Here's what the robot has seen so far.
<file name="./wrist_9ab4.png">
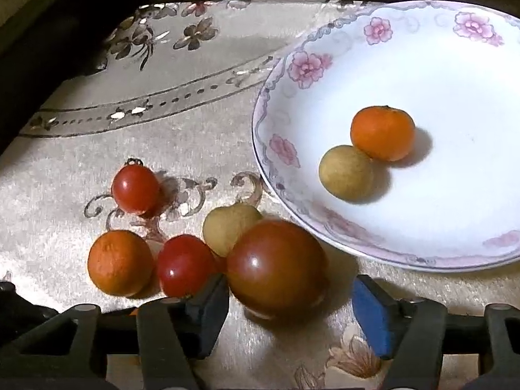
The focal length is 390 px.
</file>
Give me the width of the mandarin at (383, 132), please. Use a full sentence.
Side to side, the width of the mandarin at (383, 132) is about 1.2 in.
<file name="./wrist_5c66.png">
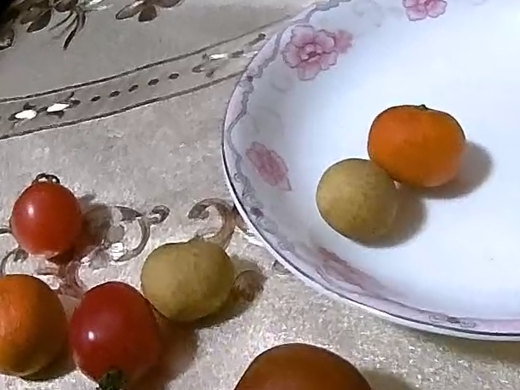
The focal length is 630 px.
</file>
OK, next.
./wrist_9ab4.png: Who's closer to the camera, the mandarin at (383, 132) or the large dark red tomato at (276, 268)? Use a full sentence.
In the depth comparison of the mandarin at (383, 132) and the large dark red tomato at (276, 268), the closer one is the large dark red tomato.
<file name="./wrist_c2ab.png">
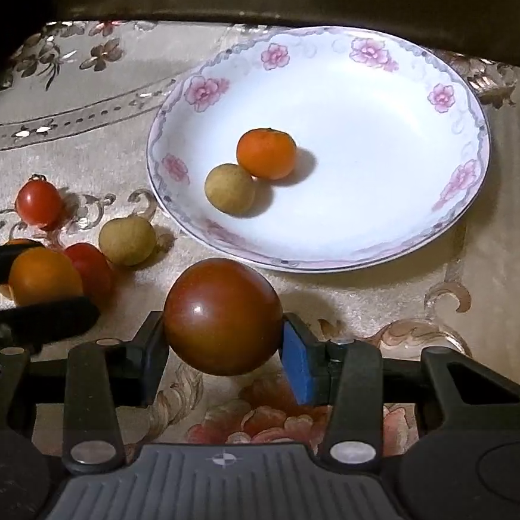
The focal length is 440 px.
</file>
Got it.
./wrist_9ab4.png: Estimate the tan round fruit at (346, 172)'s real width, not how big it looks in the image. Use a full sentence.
The width of the tan round fruit at (346, 172) is 0.9 in.
